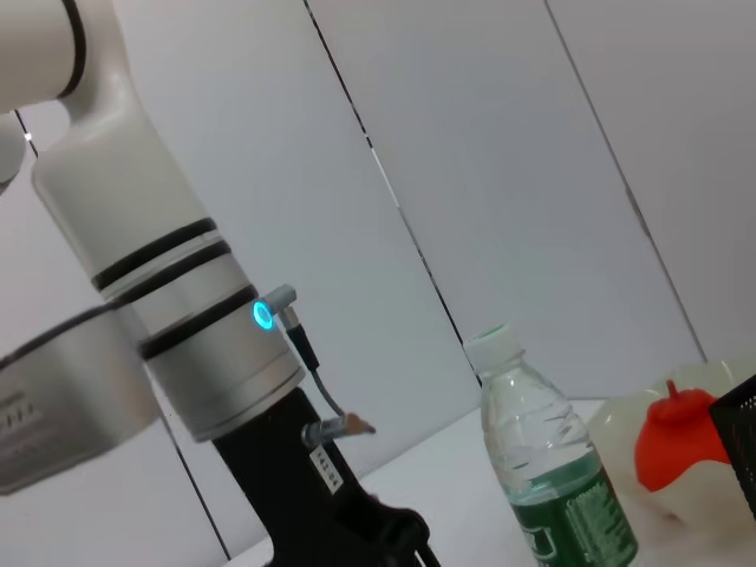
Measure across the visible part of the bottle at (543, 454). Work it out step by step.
True size: about 5.8 cm
Opposite edges: (497, 475), (589, 435)
Size in the image = sqrt((589 - 497)^2 + (475 - 435)^2) = 100 px
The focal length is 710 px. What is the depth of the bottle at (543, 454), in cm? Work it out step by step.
Depth = focal length * true size / size in the image = 710 * 5.8 / 100 = 41.2 cm
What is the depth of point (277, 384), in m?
0.361
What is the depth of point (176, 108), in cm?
91.2
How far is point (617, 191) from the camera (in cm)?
66.4
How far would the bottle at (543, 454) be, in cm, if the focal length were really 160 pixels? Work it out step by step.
Depth = focal length * true size / size in the image = 160 * 5.8 / 100 = 9.3 cm
